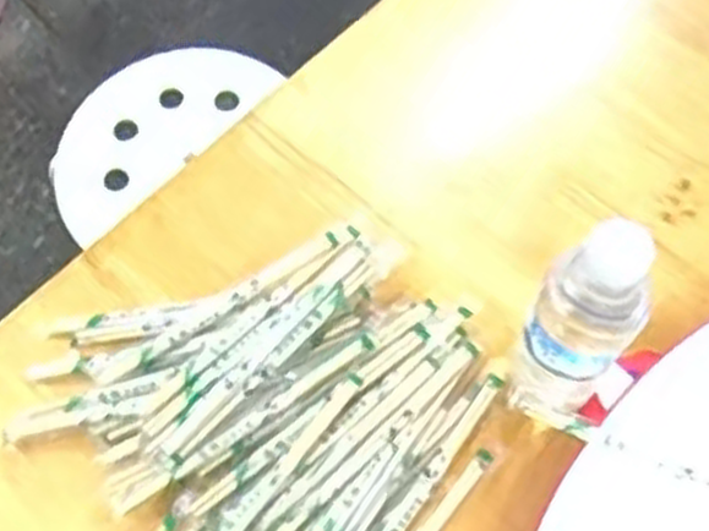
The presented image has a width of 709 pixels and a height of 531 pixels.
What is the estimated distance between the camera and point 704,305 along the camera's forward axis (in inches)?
28.83

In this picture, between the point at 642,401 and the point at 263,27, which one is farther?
the point at 263,27

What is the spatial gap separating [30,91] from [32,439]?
1228mm

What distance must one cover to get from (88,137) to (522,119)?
0.604m

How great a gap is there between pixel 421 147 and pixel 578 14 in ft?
0.637

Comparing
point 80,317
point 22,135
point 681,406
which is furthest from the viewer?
point 22,135

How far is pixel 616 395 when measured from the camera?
67.6 centimetres

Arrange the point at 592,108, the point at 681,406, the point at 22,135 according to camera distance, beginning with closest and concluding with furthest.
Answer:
1. the point at 681,406
2. the point at 592,108
3. the point at 22,135

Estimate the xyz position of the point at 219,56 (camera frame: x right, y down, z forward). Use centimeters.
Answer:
(-16.8, -26.0, 121.7)

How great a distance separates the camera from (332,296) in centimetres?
69.2

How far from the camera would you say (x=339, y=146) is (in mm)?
780

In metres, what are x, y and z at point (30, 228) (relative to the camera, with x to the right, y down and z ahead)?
(-0.537, -0.062, 1.599)

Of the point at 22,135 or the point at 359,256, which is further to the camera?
the point at 22,135

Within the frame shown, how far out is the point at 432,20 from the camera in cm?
82.5

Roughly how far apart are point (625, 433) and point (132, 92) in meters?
0.781

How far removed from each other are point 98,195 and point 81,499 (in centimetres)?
54.2

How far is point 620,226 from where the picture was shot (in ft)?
1.753

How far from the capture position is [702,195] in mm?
767

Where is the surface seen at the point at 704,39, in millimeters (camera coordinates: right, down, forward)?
(295, -190, 841)

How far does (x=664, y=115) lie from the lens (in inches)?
31.45

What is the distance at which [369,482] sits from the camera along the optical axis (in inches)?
25.82

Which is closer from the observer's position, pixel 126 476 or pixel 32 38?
pixel 126 476

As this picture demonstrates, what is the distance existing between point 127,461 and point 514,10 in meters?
0.486
